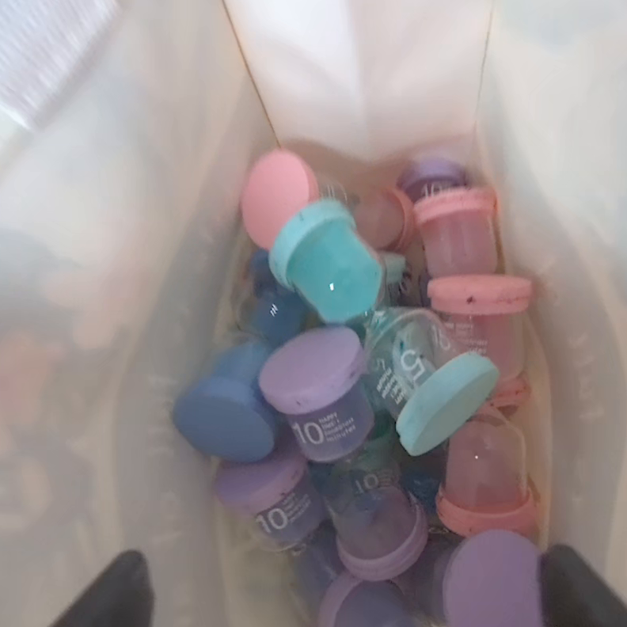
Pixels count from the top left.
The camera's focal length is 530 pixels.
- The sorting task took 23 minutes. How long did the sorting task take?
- The sorting task took 23 minutes.
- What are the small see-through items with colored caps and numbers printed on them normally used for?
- Timing a set period
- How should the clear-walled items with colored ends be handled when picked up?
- Gently, to avoid cracking them
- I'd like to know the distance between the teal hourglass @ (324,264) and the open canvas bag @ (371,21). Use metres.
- 0.089m.
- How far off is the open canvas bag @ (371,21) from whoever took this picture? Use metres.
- 0.200m.
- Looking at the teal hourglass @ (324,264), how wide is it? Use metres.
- 0.037m.
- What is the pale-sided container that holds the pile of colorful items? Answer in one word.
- Bag
